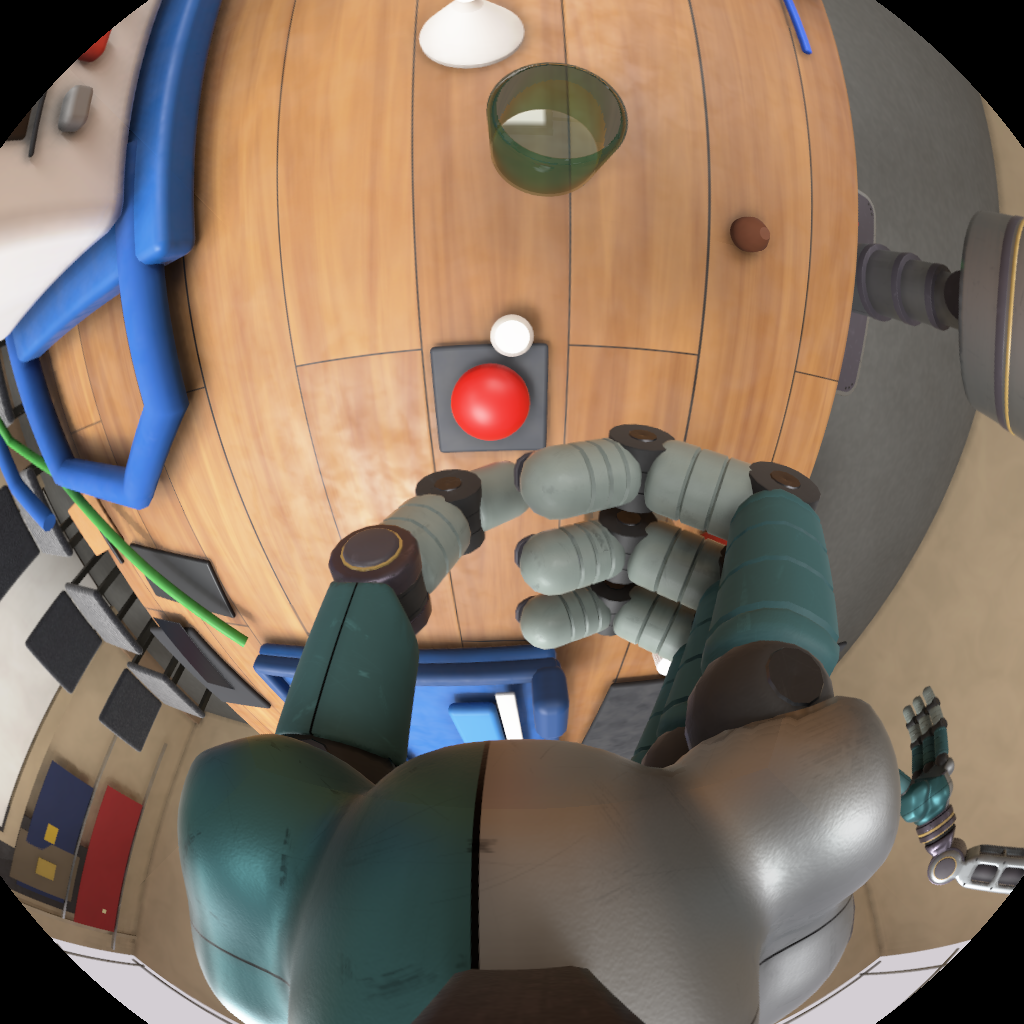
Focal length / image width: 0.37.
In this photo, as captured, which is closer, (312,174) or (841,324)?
(312,174)

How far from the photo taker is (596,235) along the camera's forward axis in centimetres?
25.4

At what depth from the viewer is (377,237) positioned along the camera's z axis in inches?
9.79

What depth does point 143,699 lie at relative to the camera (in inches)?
57.24

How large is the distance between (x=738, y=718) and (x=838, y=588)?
102.46 inches

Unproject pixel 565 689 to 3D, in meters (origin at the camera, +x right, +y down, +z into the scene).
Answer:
(0.072, 0.240, 0.470)

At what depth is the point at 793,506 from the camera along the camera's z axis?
0.09 m

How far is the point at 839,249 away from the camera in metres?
0.23

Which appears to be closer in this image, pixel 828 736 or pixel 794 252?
pixel 828 736

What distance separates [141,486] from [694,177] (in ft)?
2.22

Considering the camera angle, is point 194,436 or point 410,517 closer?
point 410,517

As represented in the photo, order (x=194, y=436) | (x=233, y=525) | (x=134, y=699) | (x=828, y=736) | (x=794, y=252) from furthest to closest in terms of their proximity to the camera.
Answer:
(x=134, y=699)
(x=233, y=525)
(x=194, y=436)
(x=794, y=252)
(x=828, y=736)

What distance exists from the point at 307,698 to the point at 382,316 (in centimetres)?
31.1

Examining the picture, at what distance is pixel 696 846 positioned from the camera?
27 millimetres

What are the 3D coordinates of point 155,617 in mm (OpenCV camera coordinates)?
(-784, 232, 546)

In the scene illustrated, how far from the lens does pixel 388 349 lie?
308 millimetres

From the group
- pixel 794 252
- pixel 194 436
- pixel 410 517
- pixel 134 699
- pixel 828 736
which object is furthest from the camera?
pixel 134 699

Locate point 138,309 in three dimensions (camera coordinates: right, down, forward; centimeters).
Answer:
(-35.6, -19.3, 19.5)

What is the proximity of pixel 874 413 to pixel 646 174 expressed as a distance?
1696mm

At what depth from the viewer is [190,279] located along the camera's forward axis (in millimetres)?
237

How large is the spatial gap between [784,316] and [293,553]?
2.104 ft

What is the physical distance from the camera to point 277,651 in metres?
0.53

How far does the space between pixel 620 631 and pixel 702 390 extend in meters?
0.28
